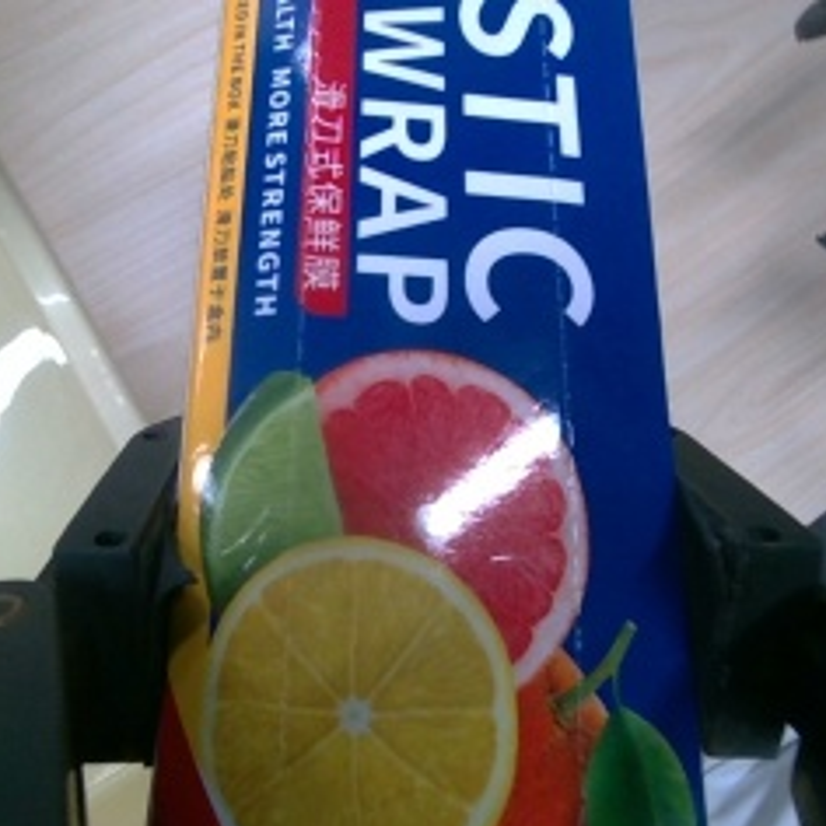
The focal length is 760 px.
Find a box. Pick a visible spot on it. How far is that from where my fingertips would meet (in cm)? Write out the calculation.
Where the fingertips would meet: pixel (394, 470), depth ~ 11.4 cm
Box: pixel (428, 544), depth ~ 8.4 cm
Ahead = object depth - fingertip depth = 8.4 - 11.4 = -3.0 cm
Right of the fingertips ~ 0.1 cm
Down from the fingertips ~ 0.6 cm
Total distance = sqrt(ahead**2 + right**2 + down**2) = sqrt((-3.0)**2 + 0.1**2 + 0.6**2) = 3.1 cm
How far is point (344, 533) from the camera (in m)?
0.08
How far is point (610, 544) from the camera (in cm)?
8.5
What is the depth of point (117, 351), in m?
0.34
